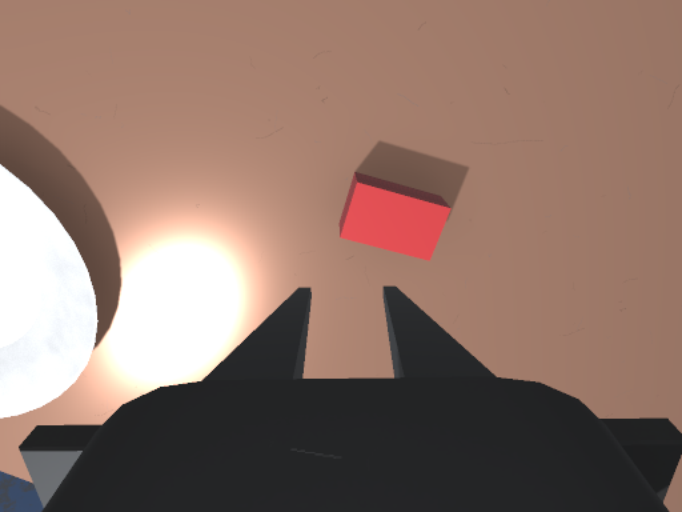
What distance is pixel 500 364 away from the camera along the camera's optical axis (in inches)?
13.62

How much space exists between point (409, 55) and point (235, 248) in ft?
0.54

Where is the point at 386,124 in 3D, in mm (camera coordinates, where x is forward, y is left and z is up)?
(269, -28, 80)

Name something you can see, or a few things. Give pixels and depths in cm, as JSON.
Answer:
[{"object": "block", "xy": [393, 216], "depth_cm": 26.5}]

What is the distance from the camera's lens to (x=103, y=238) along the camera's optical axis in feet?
0.96

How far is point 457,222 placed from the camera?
0.30m

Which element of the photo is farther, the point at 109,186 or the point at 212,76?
the point at 109,186

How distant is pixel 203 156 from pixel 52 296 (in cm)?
14.8

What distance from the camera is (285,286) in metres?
0.31

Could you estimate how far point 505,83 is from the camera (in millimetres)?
260

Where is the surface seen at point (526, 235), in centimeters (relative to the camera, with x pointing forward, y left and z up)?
(30.1, -12.8, 1.4)

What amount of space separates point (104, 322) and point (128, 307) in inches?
0.91

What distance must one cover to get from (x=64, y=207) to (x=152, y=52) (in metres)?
0.12

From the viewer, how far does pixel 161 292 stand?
0.31 meters

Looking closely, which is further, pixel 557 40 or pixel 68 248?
pixel 68 248

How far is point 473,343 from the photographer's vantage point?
337mm

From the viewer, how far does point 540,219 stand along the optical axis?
29.6 cm

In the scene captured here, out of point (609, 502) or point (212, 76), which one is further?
point (212, 76)
